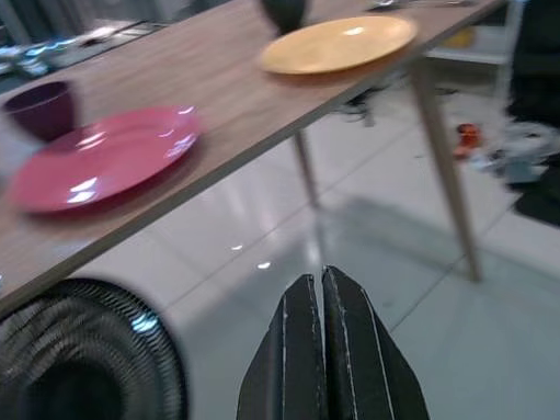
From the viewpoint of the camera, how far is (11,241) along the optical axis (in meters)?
0.39

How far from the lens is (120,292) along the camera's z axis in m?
0.56

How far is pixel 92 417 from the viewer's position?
0.50m

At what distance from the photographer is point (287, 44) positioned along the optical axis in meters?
0.64

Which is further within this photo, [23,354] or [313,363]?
[23,354]

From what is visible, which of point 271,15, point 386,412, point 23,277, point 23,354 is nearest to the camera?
point 386,412

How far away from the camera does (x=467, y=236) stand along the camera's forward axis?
96.0 cm

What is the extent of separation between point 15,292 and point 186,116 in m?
0.25

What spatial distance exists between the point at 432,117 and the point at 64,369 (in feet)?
2.34

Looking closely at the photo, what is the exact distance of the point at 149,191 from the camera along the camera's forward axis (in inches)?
16.39

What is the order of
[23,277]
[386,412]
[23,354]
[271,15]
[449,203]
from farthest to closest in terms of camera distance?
[449,203] > [271,15] > [23,354] > [23,277] > [386,412]

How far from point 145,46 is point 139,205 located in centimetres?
59.2

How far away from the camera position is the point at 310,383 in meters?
0.07

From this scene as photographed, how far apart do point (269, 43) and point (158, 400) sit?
0.55m

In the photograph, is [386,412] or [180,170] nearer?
[386,412]

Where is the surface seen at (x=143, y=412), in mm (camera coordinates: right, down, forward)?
(-166, 246, 531)

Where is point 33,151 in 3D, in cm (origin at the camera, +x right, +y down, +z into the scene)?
(-29.5, -6.9, 53.5)

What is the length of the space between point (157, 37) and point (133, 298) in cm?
58.0

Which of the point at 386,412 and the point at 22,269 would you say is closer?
the point at 386,412

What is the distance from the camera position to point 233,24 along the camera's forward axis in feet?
2.84

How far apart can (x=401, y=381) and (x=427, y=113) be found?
82.3 cm

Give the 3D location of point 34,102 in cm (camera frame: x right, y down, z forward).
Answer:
(-29.4, -12.8, 53.7)

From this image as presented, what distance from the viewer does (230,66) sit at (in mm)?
666
